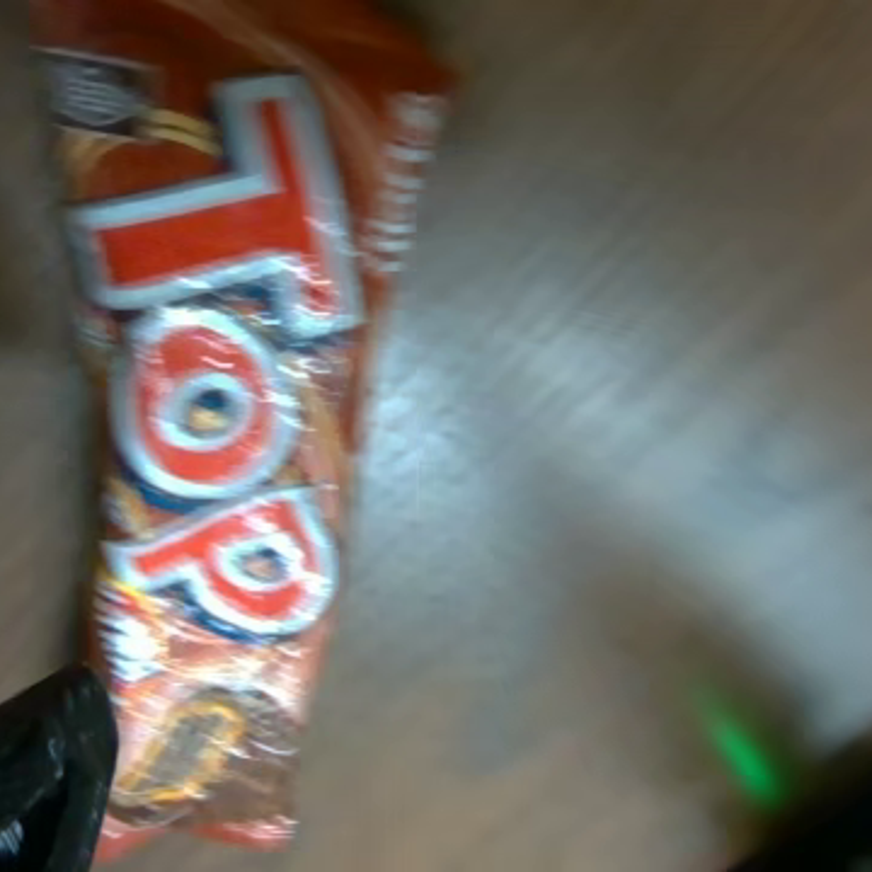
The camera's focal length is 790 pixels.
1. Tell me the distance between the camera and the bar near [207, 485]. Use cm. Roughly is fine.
Roughly 12 centimeters.
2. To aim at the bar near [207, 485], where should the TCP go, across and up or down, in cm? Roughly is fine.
Left by 4 centimeters and up by 2 centimeters.
